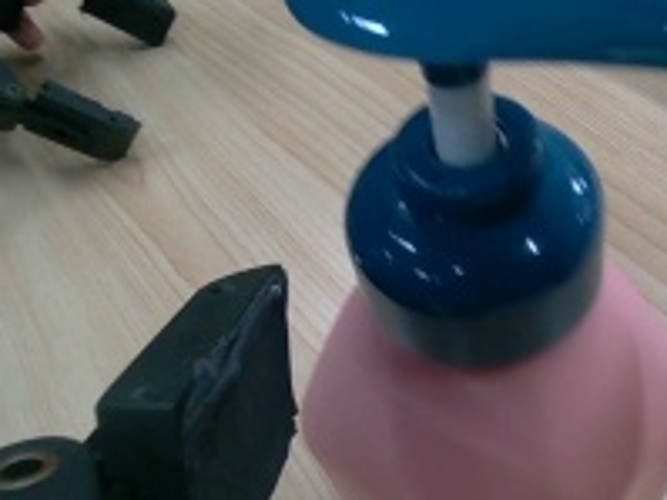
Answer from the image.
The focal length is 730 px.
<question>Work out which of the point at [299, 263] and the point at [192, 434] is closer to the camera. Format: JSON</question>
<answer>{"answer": "point at [192, 434]"}</answer>
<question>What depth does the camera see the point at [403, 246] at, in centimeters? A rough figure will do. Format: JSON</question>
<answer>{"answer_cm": 10}</answer>
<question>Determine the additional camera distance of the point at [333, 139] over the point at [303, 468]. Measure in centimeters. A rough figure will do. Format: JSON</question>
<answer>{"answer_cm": 9}</answer>
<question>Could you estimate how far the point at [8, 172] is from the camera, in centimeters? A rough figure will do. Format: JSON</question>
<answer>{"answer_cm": 35}</answer>
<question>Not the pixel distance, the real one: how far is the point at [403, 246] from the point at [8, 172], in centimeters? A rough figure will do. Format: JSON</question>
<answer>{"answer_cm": 29}</answer>
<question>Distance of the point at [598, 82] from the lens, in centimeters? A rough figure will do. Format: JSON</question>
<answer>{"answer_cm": 30}</answer>
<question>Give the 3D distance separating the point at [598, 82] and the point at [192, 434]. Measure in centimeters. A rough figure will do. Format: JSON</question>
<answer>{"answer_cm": 28}</answer>
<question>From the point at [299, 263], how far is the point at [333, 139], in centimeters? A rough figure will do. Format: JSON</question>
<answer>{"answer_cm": 7}</answer>
